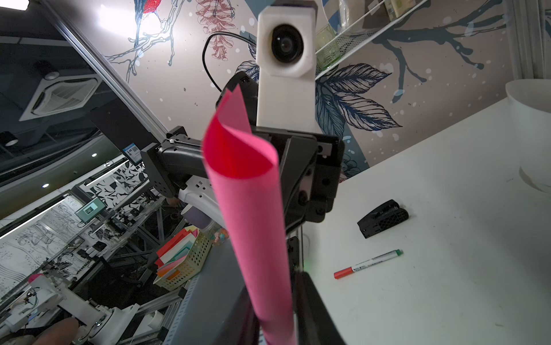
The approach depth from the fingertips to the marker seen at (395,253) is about twenty-one centimetres.
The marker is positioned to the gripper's right.
